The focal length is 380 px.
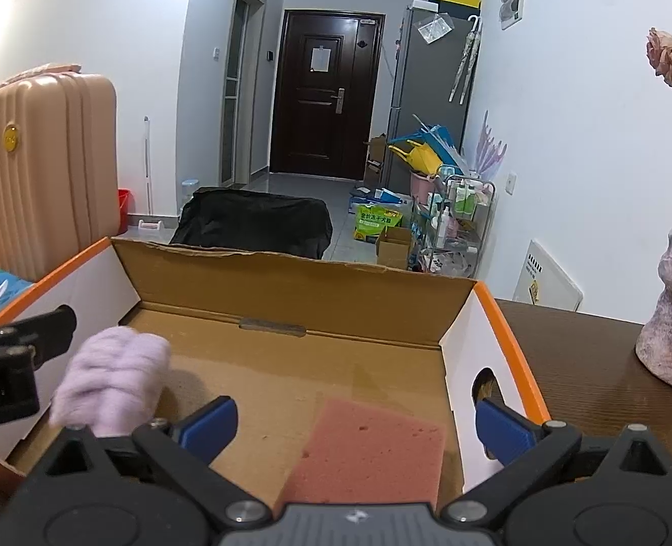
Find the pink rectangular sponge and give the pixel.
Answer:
(367, 452)

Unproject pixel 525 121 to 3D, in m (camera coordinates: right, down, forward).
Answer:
(0.802, -0.679, 1.398)

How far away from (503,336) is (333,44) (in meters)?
4.633

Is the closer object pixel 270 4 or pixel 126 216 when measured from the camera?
pixel 126 216

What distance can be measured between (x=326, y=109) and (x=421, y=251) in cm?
291.8

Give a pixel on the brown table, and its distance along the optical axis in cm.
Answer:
[600,351], 33.2 cm

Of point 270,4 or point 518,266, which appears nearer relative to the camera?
point 518,266

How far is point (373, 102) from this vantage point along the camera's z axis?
4.174 m

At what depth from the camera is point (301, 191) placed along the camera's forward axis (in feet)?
13.236

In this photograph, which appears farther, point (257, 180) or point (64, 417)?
point (257, 180)

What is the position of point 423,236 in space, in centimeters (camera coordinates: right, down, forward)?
(49.8, -21.4, 212.7)

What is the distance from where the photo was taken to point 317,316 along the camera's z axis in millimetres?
313

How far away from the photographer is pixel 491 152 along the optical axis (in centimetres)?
183.3

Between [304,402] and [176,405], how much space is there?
90 mm

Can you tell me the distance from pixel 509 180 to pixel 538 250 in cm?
53.7

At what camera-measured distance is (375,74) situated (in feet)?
13.223

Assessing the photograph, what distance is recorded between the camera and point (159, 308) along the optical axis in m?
0.325

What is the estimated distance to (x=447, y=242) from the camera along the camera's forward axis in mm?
1854

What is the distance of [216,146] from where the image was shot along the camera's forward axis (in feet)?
10.237
